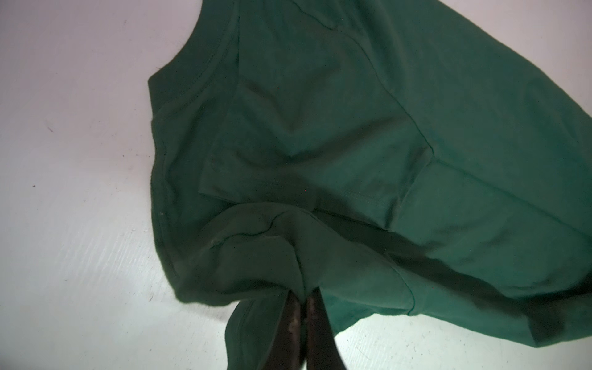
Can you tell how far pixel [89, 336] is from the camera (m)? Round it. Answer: 0.15 m
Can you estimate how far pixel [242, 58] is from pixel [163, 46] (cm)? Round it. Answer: 6 cm
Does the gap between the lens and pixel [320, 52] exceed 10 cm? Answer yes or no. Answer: yes
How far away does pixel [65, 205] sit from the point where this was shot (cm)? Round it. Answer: 15 cm
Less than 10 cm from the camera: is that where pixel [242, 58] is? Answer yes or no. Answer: no
